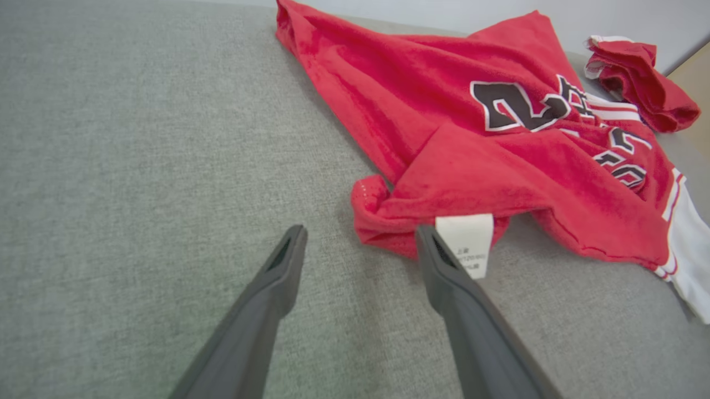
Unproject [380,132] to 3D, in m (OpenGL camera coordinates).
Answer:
(0.015, 0.034, -0.155)

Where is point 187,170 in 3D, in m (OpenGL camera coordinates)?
(-0.076, 0.010, -0.125)

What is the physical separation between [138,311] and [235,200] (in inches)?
2.06

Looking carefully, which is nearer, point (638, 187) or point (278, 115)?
point (278, 115)

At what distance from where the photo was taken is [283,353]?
0.320 feet

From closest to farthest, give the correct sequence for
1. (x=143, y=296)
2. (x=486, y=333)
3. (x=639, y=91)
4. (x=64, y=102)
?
(x=486, y=333) → (x=143, y=296) → (x=64, y=102) → (x=639, y=91)

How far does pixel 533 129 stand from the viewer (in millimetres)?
188

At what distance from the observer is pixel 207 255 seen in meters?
0.107

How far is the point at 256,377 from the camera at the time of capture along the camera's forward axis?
62 millimetres

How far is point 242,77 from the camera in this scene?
170 millimetres

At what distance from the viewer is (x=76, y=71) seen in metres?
0.147

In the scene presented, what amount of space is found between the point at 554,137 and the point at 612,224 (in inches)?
2.58

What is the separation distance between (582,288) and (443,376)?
105 millimetres

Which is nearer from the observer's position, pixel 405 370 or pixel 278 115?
pixel 405 370

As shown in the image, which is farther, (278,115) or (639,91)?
(639,91)

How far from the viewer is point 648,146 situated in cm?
18.5

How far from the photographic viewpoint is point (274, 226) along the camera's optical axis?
0.120m

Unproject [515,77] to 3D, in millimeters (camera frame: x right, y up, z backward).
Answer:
(110, 79, -184)

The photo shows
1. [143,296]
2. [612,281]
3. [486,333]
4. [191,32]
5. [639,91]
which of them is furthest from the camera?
[639,91]

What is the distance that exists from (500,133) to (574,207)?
63mm

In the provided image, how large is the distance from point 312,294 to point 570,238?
0.440 feet

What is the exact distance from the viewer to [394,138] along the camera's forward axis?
151mm

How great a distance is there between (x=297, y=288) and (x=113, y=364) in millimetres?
64
